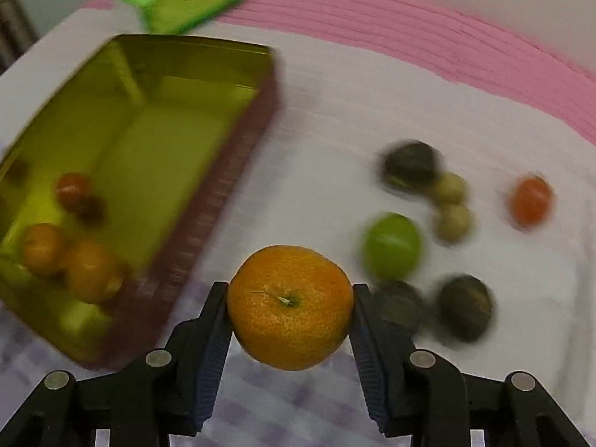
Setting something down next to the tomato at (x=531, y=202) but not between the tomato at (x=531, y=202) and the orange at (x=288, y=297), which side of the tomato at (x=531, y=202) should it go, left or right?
right
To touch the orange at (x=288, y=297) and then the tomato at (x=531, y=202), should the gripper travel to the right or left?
right
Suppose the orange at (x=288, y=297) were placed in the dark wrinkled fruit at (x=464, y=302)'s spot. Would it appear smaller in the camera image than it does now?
yes
